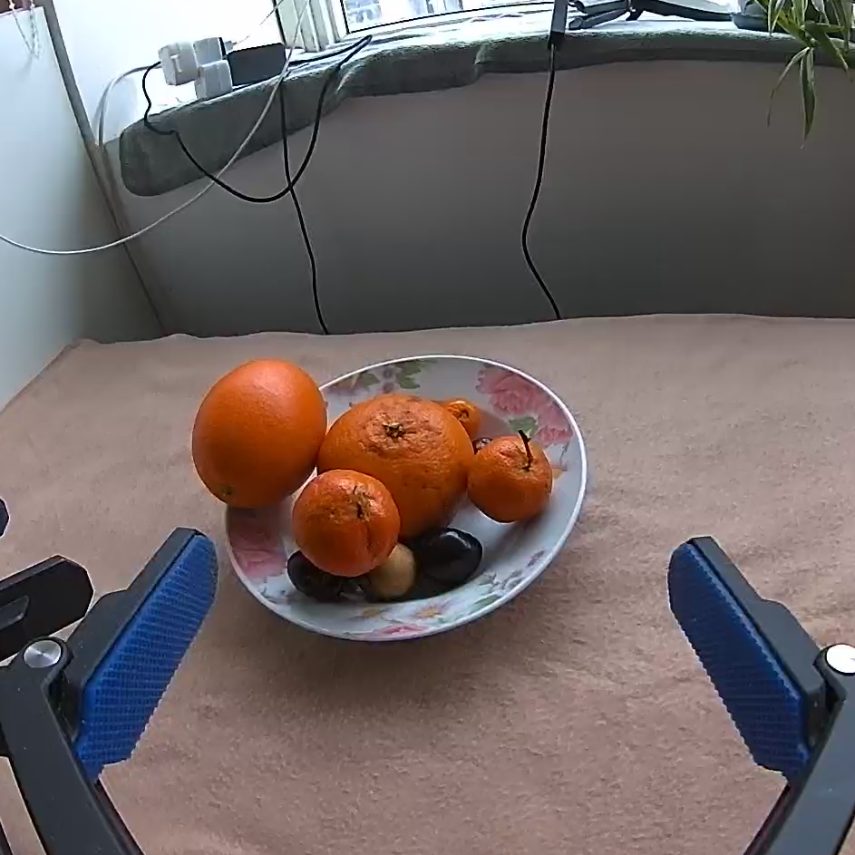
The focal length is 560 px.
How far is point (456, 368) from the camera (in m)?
0.326
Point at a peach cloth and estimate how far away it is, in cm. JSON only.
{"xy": [518, 796], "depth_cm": 16.0}
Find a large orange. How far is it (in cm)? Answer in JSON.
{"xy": [261, 419], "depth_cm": 24.0}
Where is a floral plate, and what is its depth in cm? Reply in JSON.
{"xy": [513, 403], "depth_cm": 30.0}
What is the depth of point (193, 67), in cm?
49.4
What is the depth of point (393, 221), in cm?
51.8
